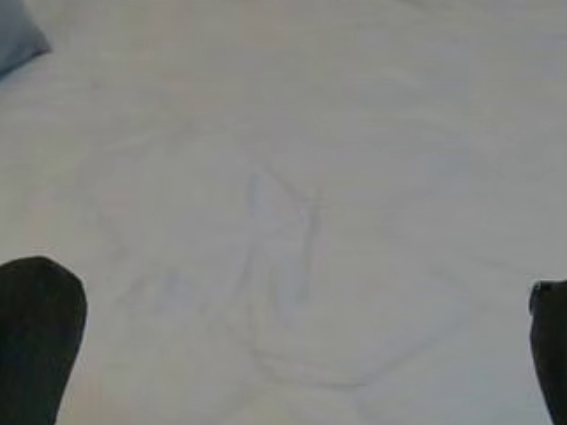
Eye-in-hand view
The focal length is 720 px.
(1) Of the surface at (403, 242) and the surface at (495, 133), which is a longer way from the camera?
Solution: surface at (495, 133)
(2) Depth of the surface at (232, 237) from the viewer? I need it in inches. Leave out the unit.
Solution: 16.2
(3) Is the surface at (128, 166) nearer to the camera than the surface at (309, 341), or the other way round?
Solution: surface at (309, 341)
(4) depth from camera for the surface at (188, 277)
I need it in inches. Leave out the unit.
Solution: 15.0
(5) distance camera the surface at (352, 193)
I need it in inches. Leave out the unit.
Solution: 17.6
